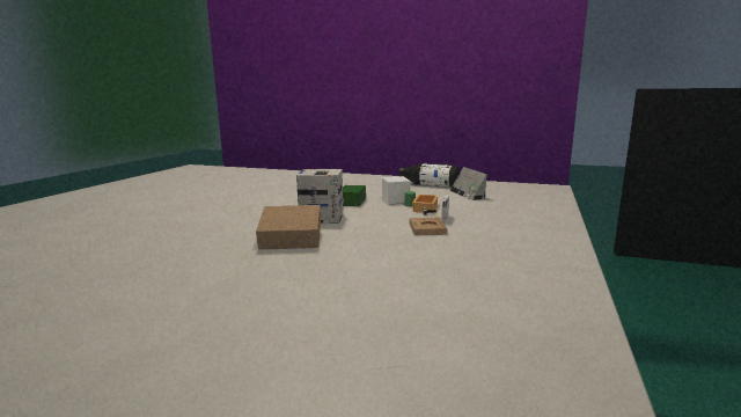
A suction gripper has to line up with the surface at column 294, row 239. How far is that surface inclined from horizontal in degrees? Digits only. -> 78
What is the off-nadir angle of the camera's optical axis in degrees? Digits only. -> 75
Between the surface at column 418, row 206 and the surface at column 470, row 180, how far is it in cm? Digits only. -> 19.8
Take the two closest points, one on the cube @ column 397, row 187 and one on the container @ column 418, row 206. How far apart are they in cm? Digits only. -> 1.7
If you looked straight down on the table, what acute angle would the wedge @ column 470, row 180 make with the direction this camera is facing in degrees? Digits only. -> 17
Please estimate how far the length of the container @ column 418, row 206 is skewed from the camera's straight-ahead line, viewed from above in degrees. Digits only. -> 16
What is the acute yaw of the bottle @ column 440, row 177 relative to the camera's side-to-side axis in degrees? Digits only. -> 23
